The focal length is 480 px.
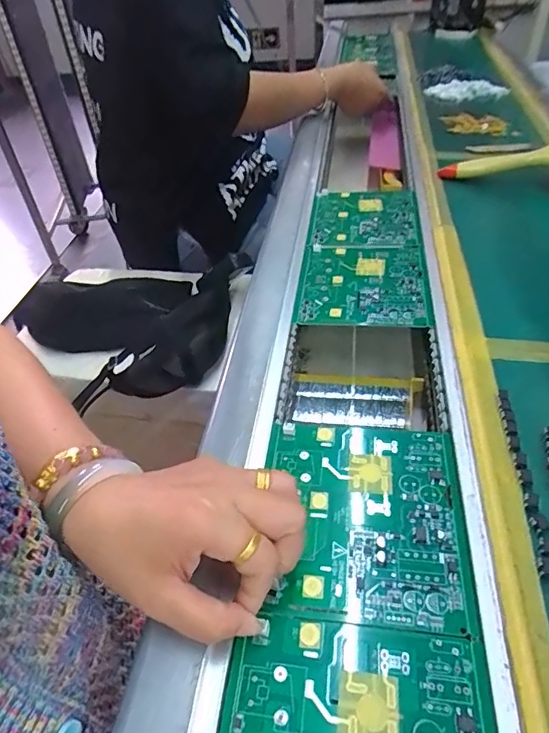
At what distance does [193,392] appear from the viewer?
2.295 feet

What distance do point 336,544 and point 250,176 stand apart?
86.8 centimetres

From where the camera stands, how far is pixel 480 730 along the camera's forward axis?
21.9 centimetres

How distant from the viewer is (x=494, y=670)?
0.762 feet

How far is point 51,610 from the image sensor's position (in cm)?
24.2

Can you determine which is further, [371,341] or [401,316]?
[371,341]

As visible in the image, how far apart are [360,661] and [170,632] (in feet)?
0.320

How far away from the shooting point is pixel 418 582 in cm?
26.7

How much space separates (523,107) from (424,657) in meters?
0.830

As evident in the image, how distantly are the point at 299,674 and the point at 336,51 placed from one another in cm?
162.7

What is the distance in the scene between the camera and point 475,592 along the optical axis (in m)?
0.260

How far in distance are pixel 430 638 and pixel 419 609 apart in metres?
0.014

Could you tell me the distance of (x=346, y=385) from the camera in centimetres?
50.2

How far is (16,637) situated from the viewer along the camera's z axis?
0.717 ft

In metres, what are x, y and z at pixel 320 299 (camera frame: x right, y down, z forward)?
(0.044, -0.064, 0.462)

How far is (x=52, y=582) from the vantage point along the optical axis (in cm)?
24.2

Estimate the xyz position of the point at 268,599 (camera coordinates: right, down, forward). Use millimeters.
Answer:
(-3, 129, 268)

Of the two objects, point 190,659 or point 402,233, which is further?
point 402,233

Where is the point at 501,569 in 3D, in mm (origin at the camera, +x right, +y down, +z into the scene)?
(121, 108, 258)

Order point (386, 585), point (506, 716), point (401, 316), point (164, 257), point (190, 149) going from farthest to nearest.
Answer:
point (164, 257) → point (190, 149) → point (401, 316) → point (386, 585) → point (506, 716)

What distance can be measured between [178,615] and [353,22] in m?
1.658

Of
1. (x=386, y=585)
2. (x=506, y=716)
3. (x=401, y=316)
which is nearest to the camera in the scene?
(x=506, y=716)
